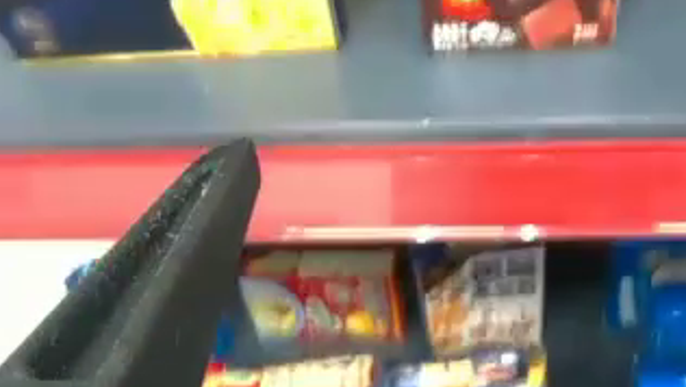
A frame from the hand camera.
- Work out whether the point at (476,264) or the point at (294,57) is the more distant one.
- the point at (476,264)
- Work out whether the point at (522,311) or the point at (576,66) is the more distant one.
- the point at (522,311)
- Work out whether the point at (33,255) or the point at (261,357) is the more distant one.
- the point at (261,357)
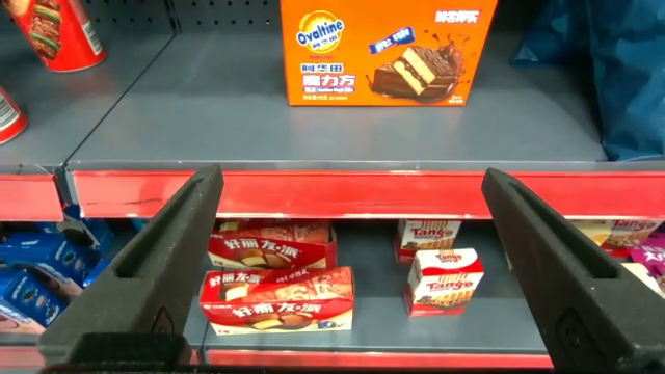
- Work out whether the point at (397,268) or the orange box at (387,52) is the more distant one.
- the point at (397,268)
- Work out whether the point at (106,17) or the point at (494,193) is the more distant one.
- the point at (106,17)
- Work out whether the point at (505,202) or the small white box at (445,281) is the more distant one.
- the small white box at (445,281)
